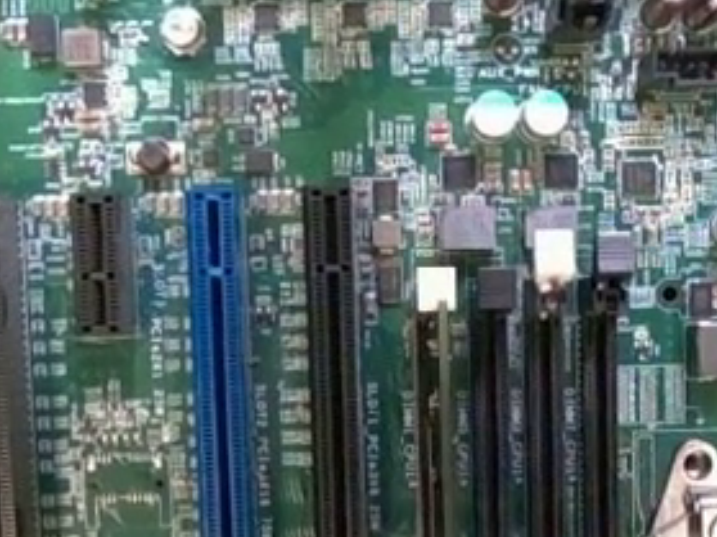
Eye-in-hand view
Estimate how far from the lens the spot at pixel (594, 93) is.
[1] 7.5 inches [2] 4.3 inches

1

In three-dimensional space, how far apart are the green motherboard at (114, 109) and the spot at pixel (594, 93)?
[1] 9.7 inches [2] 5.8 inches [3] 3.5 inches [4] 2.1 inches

3

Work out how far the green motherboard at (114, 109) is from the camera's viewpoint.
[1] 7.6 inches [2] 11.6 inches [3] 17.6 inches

1

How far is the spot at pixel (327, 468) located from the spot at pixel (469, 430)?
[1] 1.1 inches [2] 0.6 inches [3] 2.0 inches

1

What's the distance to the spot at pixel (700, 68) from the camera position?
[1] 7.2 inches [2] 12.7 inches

1

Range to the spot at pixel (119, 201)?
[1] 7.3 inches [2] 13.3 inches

1

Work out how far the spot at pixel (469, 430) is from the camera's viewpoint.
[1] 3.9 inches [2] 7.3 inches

2

